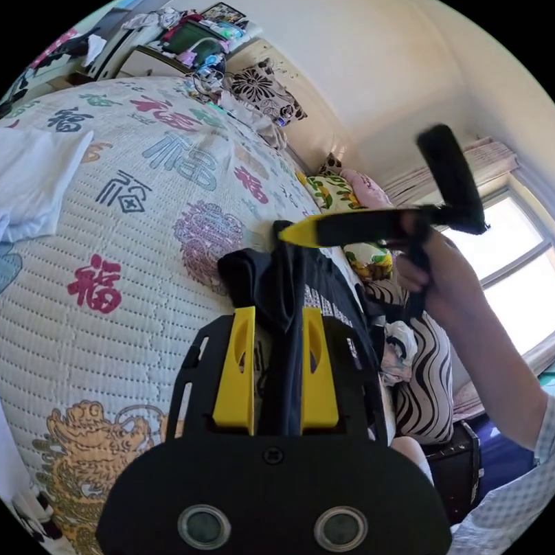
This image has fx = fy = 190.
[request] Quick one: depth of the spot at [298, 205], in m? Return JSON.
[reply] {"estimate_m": 0.865}
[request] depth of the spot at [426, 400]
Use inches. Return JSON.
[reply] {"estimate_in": 24.1}
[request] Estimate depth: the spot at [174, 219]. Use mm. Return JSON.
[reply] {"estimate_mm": 246}
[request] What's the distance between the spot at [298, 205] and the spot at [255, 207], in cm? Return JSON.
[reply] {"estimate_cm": 44.0}
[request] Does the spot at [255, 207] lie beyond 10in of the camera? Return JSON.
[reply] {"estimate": true}
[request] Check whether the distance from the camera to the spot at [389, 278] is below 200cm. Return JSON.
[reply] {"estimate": true}
